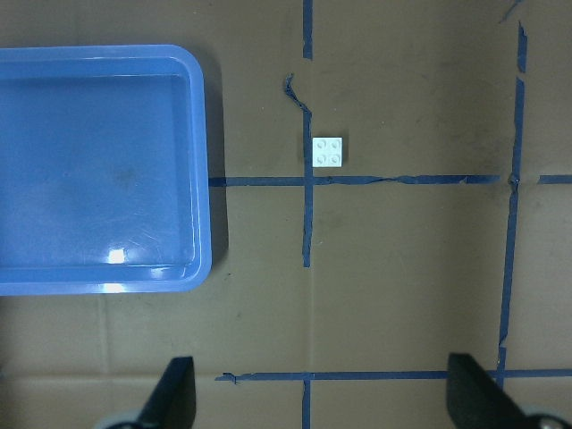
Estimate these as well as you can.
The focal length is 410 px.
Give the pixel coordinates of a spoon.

I can't find the spoon in this picture.

